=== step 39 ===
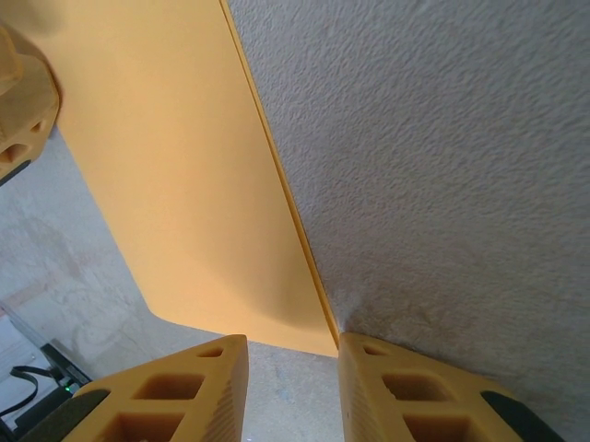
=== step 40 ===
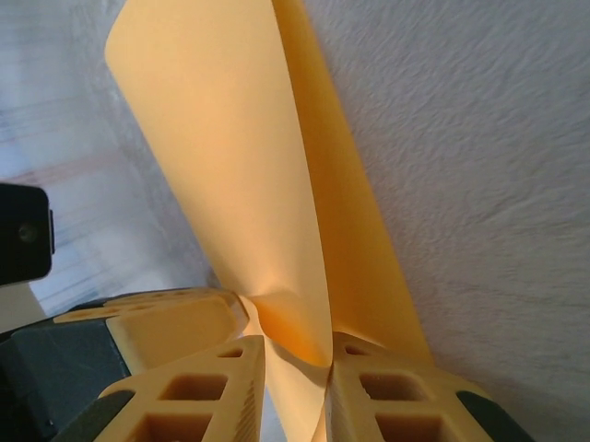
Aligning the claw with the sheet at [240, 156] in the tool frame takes 16 mm left and 41 mm up.
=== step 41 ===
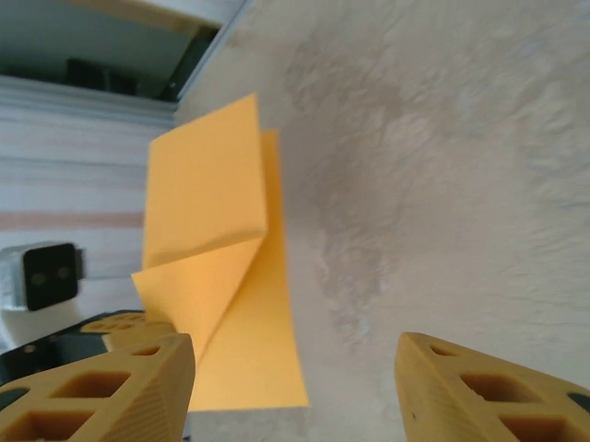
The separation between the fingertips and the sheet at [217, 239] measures 140 mm.
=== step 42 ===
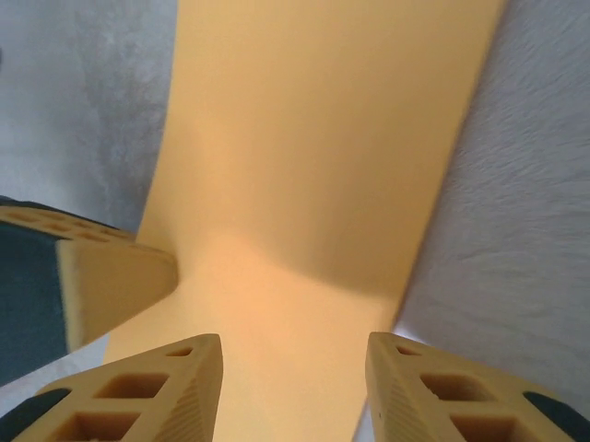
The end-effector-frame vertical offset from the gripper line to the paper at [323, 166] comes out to 39 mm up.
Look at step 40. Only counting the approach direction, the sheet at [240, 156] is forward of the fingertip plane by 33 mm.
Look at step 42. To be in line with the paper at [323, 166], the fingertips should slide 8 mm right.
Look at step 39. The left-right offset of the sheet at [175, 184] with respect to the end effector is 35 mm left.
